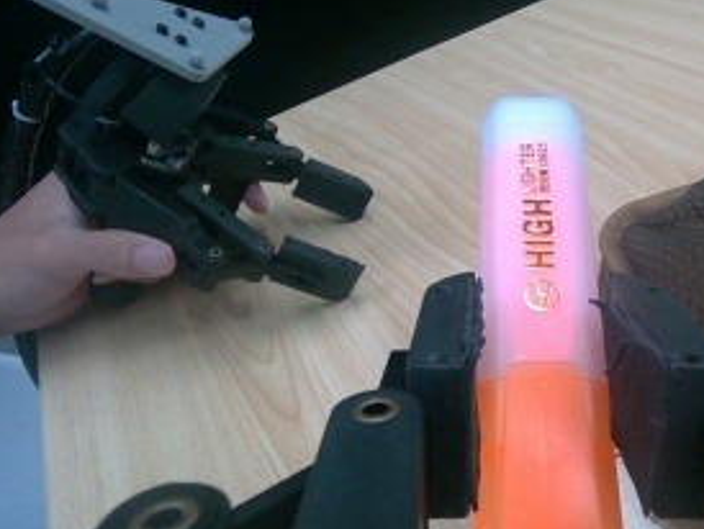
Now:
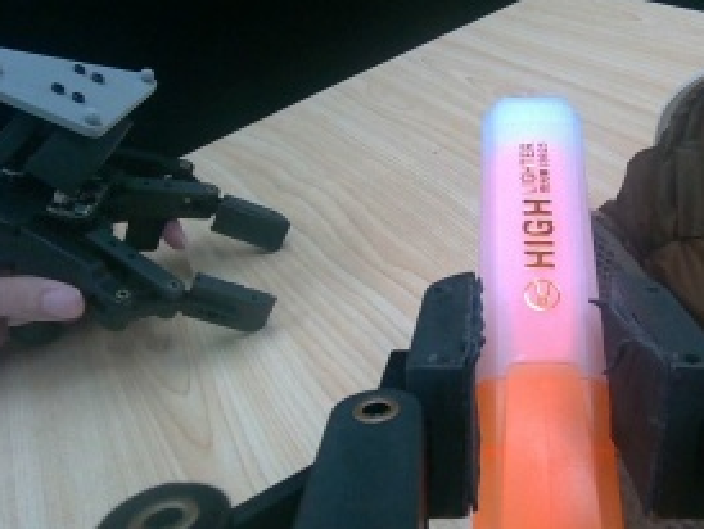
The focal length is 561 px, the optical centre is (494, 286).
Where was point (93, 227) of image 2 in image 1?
[185, 182]
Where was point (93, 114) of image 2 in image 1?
[198, 56]
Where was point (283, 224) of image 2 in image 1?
[367, 192]
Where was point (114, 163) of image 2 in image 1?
[205, 118]
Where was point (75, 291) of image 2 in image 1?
[167, 247]
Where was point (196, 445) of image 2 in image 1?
[283, 416]
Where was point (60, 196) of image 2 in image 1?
[154, 147]
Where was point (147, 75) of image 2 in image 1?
[245, 24]
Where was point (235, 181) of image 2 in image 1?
[308, 150]
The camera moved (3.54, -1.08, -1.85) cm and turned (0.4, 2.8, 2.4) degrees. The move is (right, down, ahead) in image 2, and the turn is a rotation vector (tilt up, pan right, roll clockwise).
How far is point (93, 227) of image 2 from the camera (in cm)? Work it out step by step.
In image 1: (185, 182)
Lens distortion: small
With the camera's turn undone = (185, 182) rotated by (-0.4, -2.8, -2.4) degrees = (144, 197)
Disparity in x = 144 - 93 = 51 px
Pixels from centre = 144 - 494 = -350 px
Depth = (focal length × move right - pixels from centre × move ahead) / disparity = (561 × 3.54 - (-350) × (-1.85)) / 51 = (1985.94 - 647.5) / 51 = 1338.44 / 51 = 26.2 cm
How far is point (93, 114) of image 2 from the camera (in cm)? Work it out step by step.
In image 1: (198, 56)
Lens distortion: small
With the camera's turn undone = (198, 56) rotated by (-0.4, -2.8, -2.4) degrees = (153, 68)
Disparity in x = 153 - 93 = 60 px
Pixels from centre = 153 - 494 = -341 px
Depth = (focal length × move right - pixels from centre × move ahead) / disparity = (561 × 3.54 - (-341) × (-1.85)) / 60 = (1985.94 - 630.85) / 60 = 1355.09 / 60 = 22.6 cm
